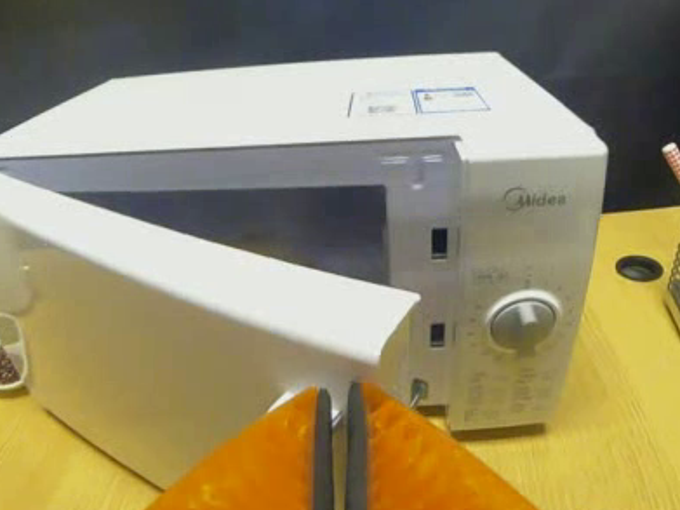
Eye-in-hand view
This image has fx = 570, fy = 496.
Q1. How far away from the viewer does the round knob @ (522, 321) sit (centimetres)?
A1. About 31.2 centimetres.

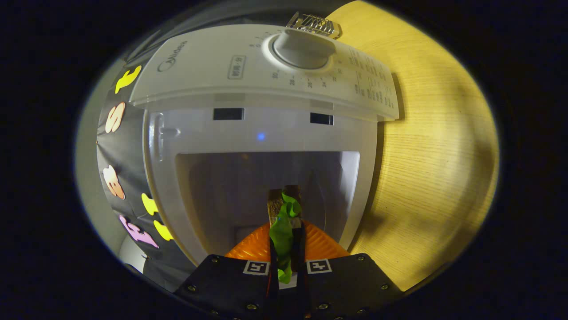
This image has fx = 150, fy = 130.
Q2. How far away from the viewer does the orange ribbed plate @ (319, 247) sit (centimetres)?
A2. About 8.5 centimetres.

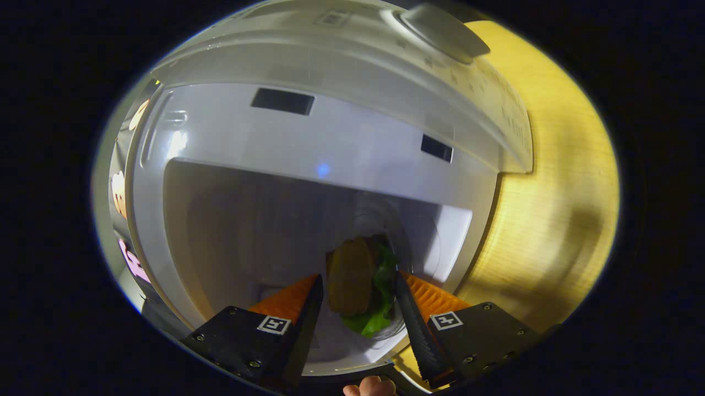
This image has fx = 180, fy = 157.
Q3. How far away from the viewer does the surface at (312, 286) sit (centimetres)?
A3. About 11.3 centimetres.

